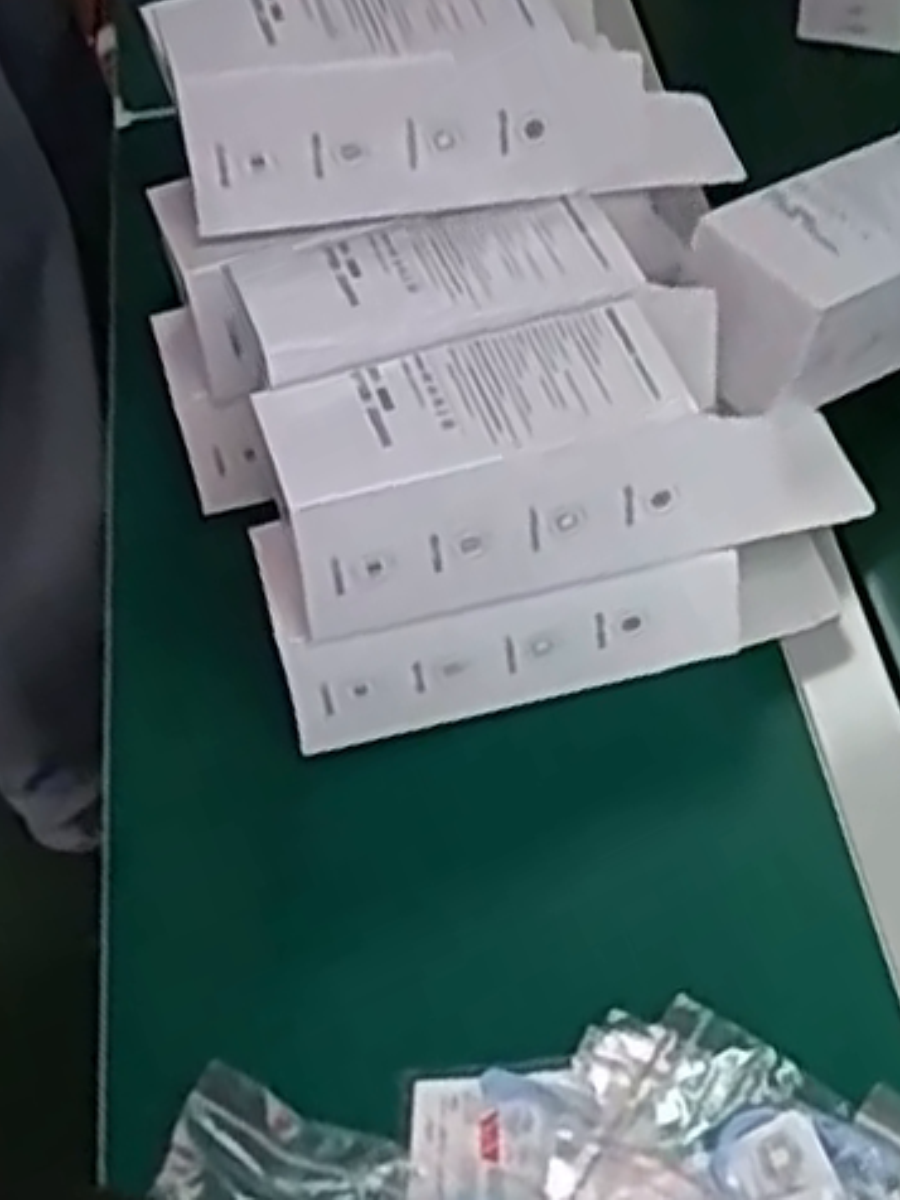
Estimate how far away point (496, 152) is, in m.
0.642
